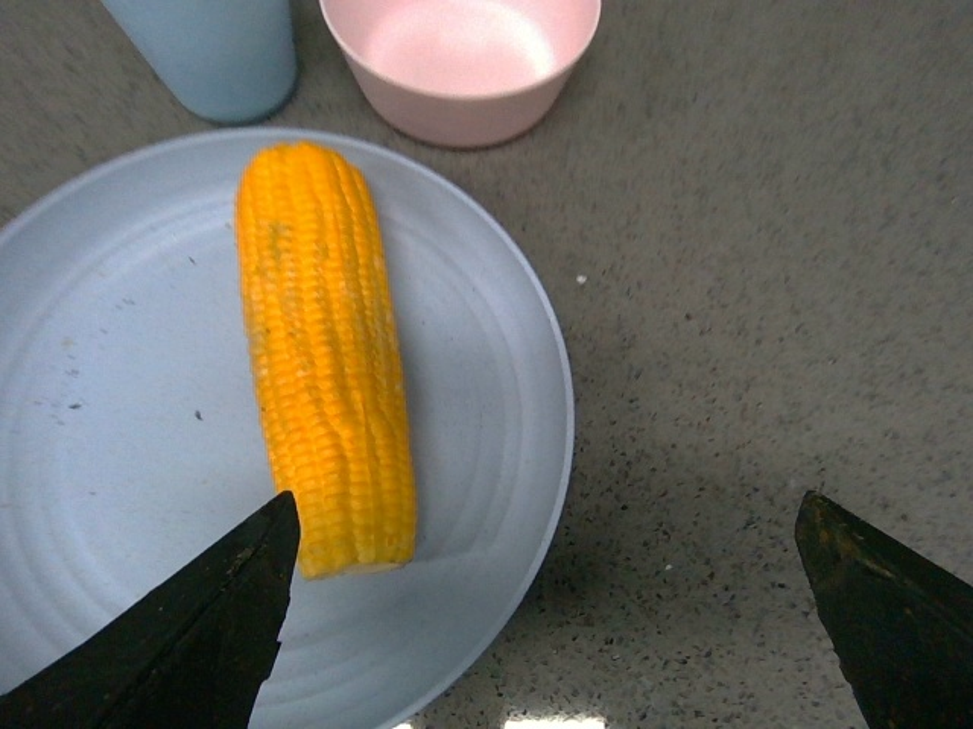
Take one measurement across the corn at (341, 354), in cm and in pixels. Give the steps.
Real span ≈ 4.7 cm
Opposite edges: (253, 369), (397, 346)
Apparent span = √((397 - 253)² + (369 - 346)²) = 146 px
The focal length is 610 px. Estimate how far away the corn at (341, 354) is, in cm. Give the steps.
Distance = focal length × real span / apparent span = 610 × 4.7 / 146 = 19.6 cm
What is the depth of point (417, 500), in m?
0.218
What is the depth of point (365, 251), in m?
0.211
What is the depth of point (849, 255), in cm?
27.4
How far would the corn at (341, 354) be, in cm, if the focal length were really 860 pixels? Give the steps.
Distance = focal length × real span / apparent span = 860 × 4.7 / 146 = 27.7 cm
